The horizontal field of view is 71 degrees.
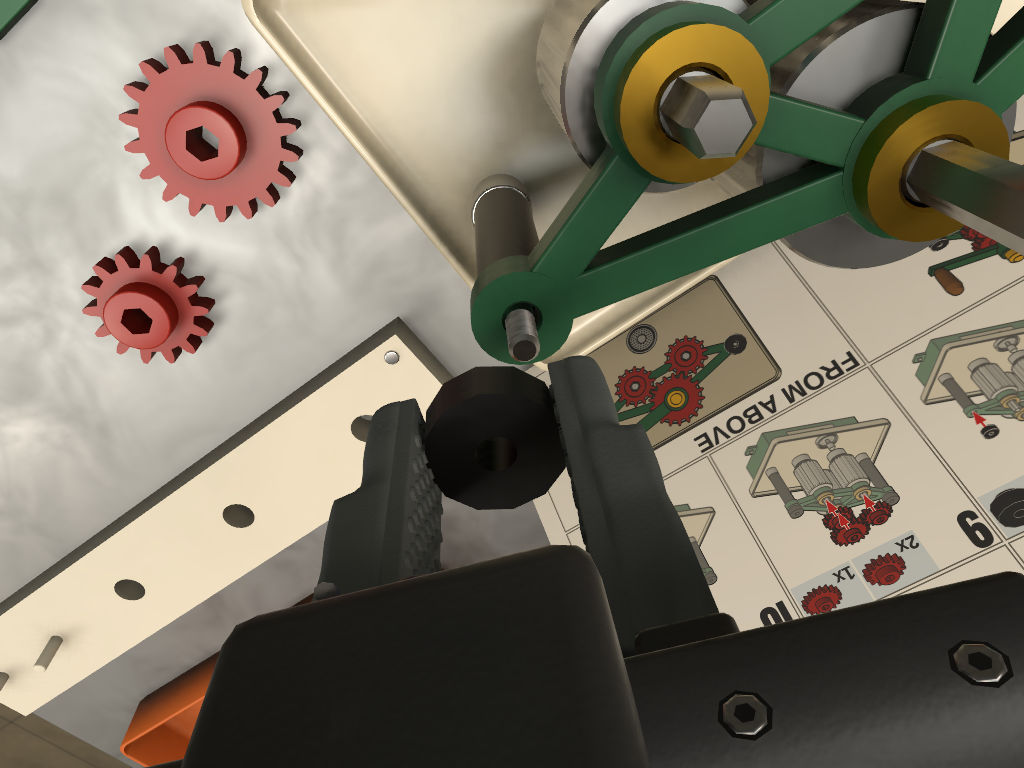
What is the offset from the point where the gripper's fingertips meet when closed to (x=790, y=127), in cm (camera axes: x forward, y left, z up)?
(1.6, -7.2, 6.9)

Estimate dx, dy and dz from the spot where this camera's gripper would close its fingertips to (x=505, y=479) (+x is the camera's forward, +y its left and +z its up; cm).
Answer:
(-0.8, -0.3, -1.3)

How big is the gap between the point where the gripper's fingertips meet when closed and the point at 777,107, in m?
0.100

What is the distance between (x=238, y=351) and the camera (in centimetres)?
39.4

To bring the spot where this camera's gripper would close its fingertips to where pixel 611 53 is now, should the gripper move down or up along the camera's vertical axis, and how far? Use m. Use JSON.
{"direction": "up", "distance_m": 0.084}

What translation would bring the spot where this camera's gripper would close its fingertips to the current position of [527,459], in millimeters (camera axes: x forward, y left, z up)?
(-10, -7, -8)

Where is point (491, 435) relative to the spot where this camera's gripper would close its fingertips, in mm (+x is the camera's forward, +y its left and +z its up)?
(-14, 0, -3)

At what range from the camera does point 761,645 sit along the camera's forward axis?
0.228ft

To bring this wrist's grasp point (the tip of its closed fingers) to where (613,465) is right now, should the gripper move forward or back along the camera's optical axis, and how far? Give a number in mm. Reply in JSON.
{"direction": "back", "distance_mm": 42}

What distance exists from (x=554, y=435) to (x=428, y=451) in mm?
26

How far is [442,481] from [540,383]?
2.9cm

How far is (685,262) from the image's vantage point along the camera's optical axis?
0.625 feet

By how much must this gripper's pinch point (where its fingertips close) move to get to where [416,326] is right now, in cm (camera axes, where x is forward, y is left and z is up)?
(23.4, 4.8, 3.9)

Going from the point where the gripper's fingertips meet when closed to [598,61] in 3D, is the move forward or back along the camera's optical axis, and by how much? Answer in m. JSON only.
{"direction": "forward", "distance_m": 0.020}

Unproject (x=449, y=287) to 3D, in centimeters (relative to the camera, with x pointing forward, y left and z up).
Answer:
(38.3, 3.3, 5.1)

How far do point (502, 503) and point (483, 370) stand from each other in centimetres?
2.9

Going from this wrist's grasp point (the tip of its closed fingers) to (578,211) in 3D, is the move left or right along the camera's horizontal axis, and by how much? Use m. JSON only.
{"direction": "right", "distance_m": 0.021}

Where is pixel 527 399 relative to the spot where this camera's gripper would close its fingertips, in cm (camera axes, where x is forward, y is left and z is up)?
(-1.7, -0.7, 0.4)

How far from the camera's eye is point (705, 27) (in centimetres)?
15.4

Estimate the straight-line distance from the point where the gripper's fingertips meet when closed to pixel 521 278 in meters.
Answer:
0.047
